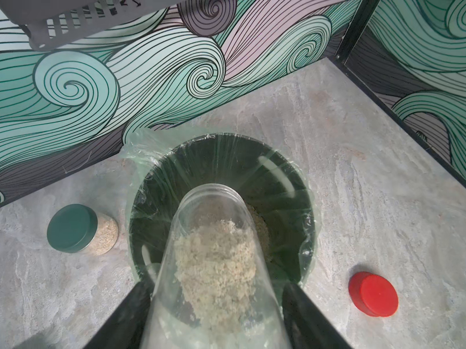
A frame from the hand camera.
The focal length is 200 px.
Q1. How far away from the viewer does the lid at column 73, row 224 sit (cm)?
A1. About 36.0 cm from the camera.

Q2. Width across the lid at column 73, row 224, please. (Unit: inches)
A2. About 3.4 in, judging by the image.

